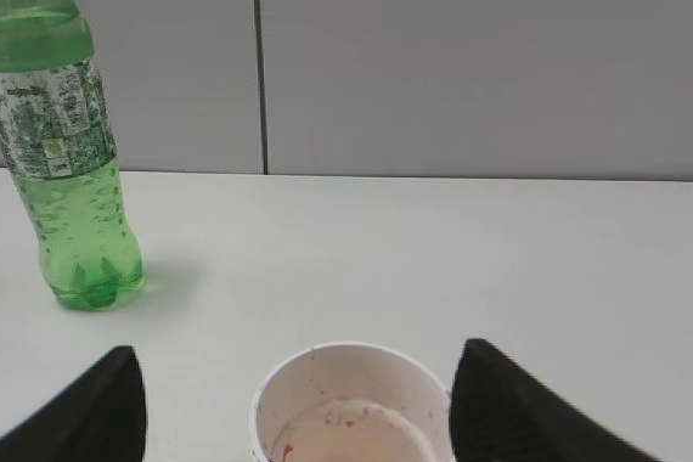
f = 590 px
What left-right and up-down translation of the end effector aligns it with the bottle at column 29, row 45, leaving depth alone in centimetres? Answer: You'd go 12.0 cm left and 5.3 cm up.
Distance the end effector must still advance to draw level with the bottle in centimetres? Answer: About 19.8 cm, forward only.
